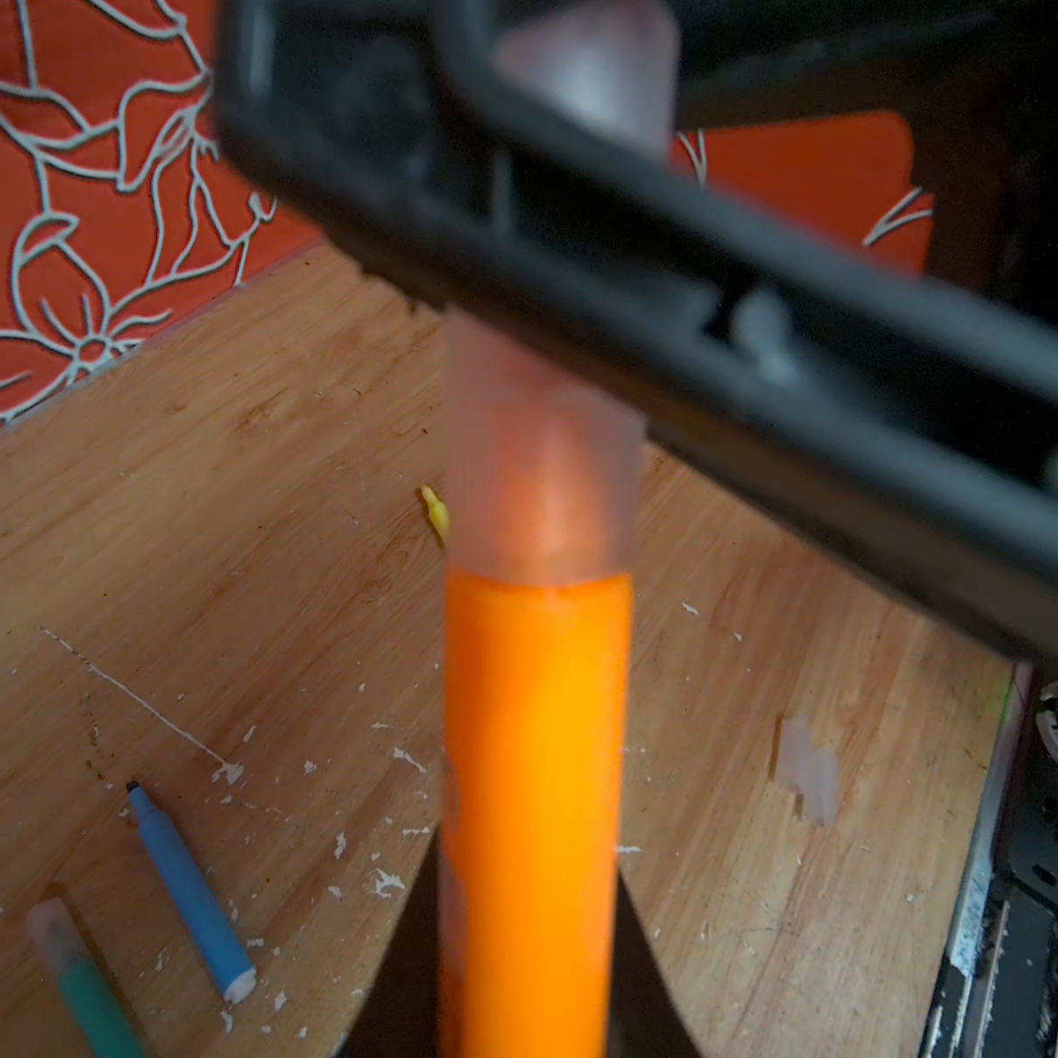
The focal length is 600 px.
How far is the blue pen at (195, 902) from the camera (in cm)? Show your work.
True span ≈ 12.3 cm
Edges: (130, 782), (246, 995)
Span in pixels = sqrt((246 - 130)^2 + (995 - 782)^2) = 243 px
Depth = focal length * true span / span in pixels = 600 * 12.3 / 243 = 30.4 cm
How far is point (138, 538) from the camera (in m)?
0.434
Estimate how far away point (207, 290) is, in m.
0.621
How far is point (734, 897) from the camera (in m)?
0.305
